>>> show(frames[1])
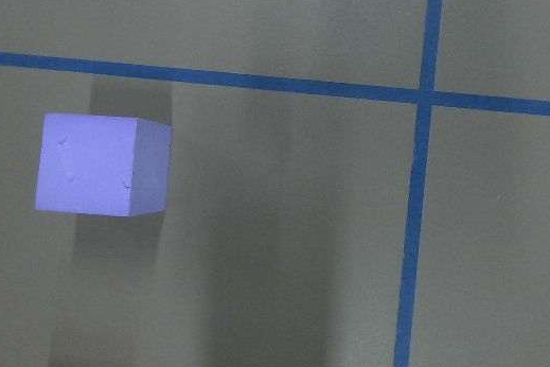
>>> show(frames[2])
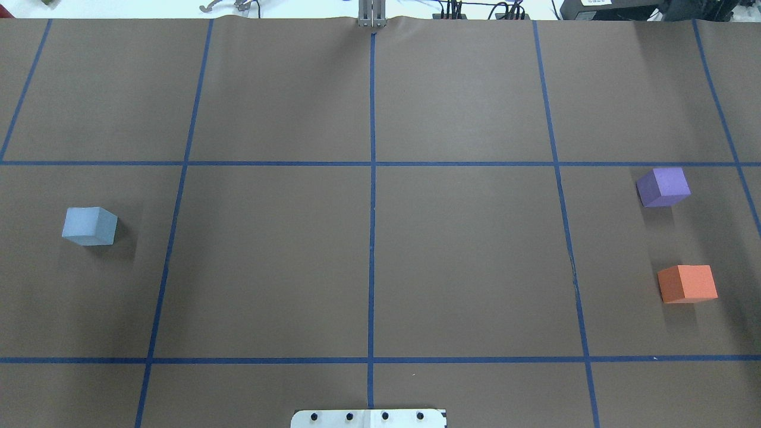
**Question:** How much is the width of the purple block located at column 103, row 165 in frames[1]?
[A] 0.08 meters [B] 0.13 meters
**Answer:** A

